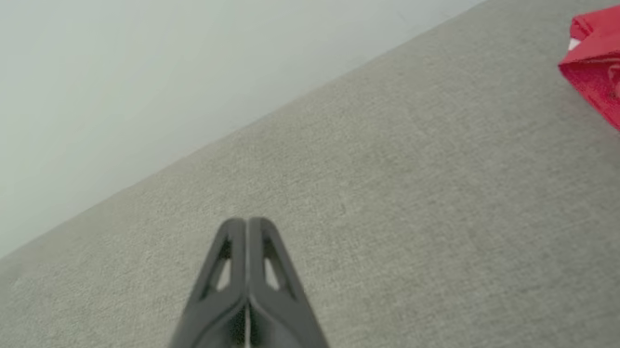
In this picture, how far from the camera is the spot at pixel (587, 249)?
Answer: Approximately 20.7 centimeters.
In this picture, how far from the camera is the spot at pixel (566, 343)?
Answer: Approximately 18.1 centimeters.
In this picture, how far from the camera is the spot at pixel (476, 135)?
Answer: Approximately 29.2 centimeters.
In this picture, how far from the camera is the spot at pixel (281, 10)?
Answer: Approximately 61.6 centimeters.
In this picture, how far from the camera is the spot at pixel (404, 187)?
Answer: Approximately 27.9 centimeters.
